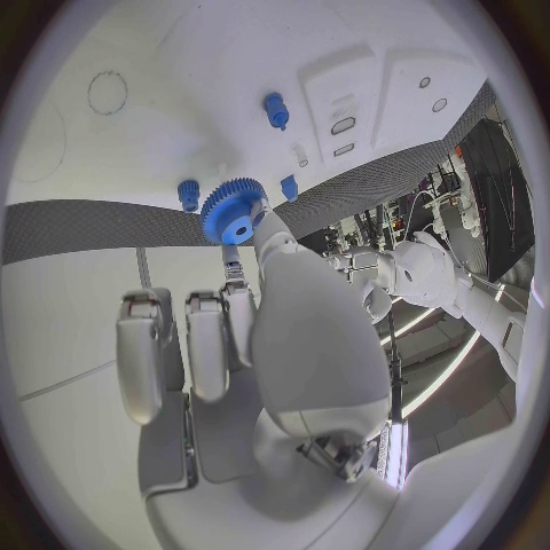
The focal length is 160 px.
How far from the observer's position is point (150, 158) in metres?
0.085

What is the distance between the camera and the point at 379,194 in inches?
14.13

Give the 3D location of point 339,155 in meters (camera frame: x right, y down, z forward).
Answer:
(0.082, -0.114, 0.153)

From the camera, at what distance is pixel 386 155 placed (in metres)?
0.173

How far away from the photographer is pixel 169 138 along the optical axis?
7.9 centimetres

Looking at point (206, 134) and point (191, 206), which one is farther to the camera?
point (191, 206)

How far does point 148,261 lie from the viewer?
0.785 m

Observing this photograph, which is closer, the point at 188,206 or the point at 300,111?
the point at 300,111

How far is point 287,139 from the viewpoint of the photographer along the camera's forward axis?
0.404ft

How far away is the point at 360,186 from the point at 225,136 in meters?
0.299

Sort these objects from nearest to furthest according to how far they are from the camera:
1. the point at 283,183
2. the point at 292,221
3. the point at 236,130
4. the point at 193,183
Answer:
the point at 236,130 → the point at 193,183 → the point at 283,183 → the point at 292,221

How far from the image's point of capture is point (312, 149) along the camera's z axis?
0.145m

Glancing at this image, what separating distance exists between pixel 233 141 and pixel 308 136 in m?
0.072

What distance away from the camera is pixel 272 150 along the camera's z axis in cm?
13.4

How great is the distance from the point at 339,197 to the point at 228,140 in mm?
297

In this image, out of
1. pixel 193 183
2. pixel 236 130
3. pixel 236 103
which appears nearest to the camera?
pixel 236 103

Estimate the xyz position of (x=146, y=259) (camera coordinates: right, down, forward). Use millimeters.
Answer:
(-768, -78, 777)

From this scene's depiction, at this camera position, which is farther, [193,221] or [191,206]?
[193,221]

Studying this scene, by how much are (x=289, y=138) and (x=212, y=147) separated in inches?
2.73

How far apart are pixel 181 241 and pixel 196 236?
30mm

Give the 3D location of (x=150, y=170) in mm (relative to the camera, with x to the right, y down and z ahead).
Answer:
(-99, -69, 94)

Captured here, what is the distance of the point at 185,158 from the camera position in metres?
0.103

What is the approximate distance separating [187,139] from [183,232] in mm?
175
